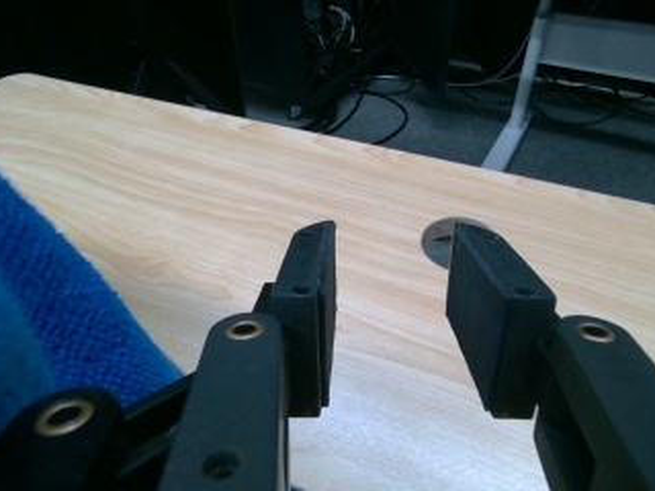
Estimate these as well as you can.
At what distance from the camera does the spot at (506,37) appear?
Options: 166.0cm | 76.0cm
166.0cm
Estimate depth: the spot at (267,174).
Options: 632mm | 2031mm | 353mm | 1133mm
353mm
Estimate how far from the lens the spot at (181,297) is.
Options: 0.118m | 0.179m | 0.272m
0.272m
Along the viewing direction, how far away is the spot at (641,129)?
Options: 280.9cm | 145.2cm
145.2cm
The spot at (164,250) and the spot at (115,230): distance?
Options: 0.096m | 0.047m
0.047m
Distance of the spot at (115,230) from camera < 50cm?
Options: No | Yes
Yes
